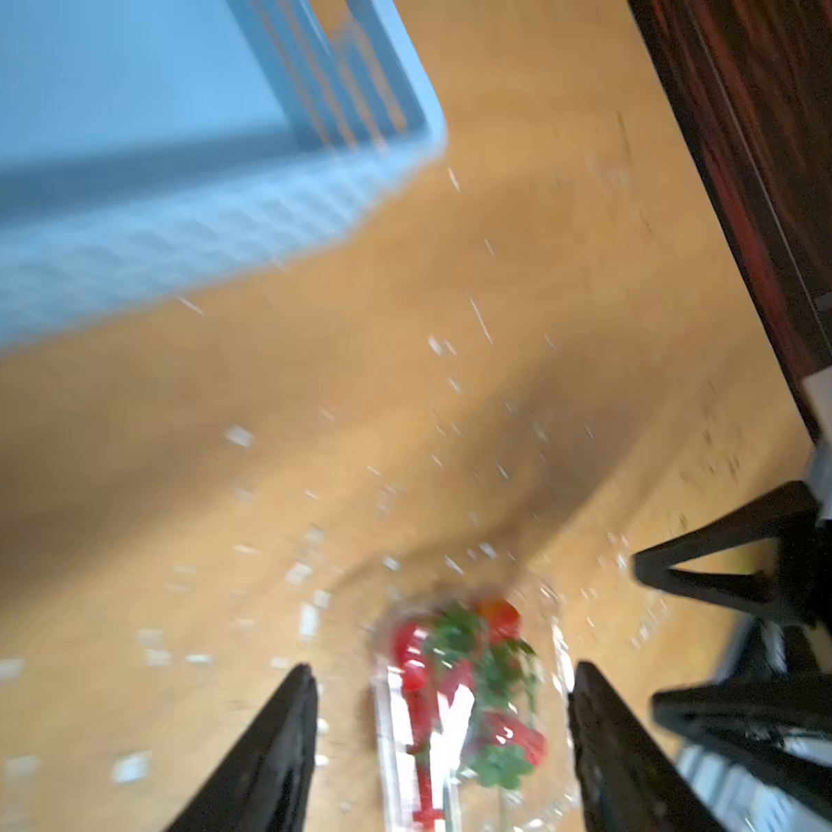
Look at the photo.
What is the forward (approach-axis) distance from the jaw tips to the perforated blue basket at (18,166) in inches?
5.6
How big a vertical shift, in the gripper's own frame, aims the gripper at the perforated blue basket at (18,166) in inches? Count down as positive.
-3.5
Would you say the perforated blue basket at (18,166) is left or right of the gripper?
left
